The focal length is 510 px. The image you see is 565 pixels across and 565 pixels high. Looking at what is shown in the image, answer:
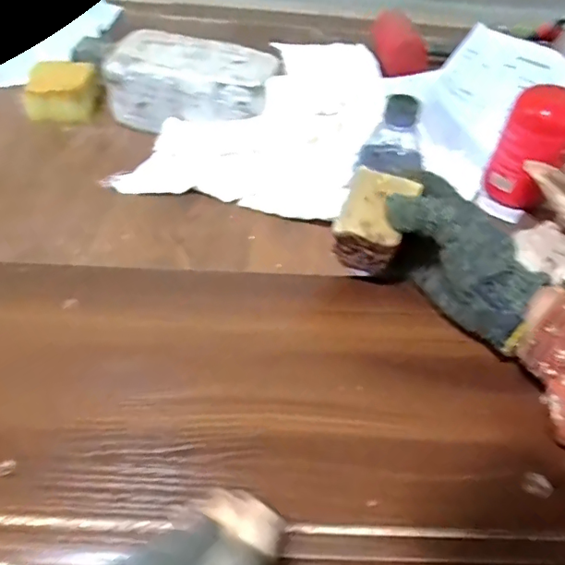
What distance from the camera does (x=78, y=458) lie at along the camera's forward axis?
311mm

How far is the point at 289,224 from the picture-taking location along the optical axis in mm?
608

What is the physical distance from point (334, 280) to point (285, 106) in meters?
0.35

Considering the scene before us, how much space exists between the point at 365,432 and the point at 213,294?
0.507ft

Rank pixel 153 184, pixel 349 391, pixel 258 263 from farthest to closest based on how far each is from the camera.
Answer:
pixel 153 184 → pixel 258 263 → pixel 349 391

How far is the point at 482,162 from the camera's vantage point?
2.422ft

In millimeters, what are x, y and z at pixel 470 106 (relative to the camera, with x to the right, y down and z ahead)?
(268, -251, 733)

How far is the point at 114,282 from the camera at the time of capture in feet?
1.32

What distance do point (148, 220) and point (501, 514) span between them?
1.550 feet

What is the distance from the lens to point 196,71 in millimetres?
662

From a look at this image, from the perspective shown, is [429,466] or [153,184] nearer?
[429,466]

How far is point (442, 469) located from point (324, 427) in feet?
0.25

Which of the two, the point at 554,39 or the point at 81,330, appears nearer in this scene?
the point at 81,330

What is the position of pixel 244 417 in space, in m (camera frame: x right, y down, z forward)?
(-0.025, 0.087, 0.331)

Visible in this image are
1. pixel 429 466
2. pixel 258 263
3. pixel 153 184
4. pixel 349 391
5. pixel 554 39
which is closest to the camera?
pixel 429 466

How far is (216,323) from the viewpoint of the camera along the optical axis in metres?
0.38

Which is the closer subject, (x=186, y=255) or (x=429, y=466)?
(x=429, y=466)

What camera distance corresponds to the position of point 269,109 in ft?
2.21

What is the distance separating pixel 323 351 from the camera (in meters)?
0.37

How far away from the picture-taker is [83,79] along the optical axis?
765 millimetres

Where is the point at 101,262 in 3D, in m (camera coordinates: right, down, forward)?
(-0.198, -0.022, 0.561)

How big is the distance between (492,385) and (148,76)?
565 mm

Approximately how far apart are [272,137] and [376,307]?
0.34 m
